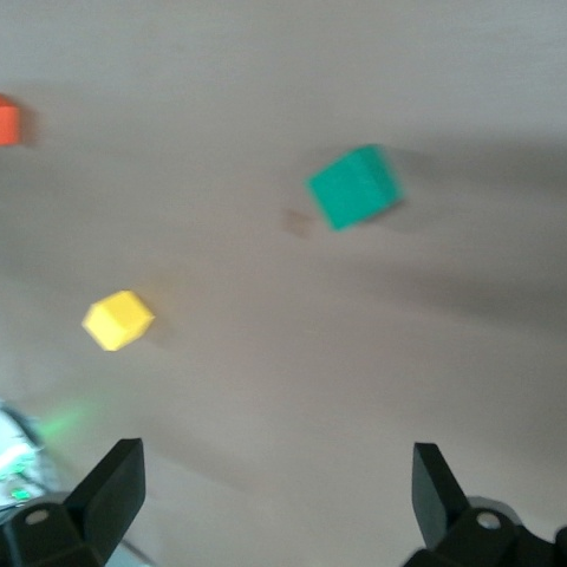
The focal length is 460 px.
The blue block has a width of 64 mm.
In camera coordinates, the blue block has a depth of 341 mm.
